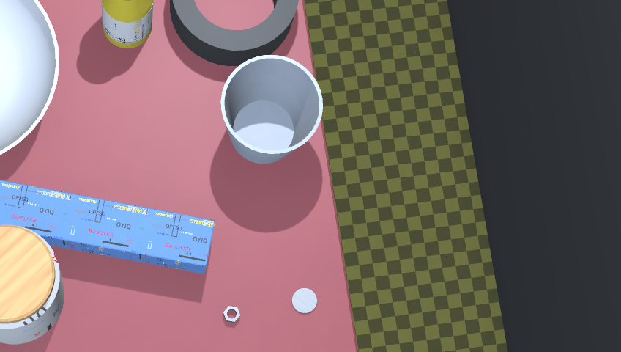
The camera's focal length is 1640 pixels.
Input: How far from the camera would you say the coin at (x=304, y=300) is in metres?
Output: 1.43m
Input: The cup at (x=270, y=107) is how far from the camera in metres?
Output: 1.46m
Input: Which is closer: the point at (x=401, y=306), the point at (x=97, y=304)?
Output: The point at (x=97, y=304)
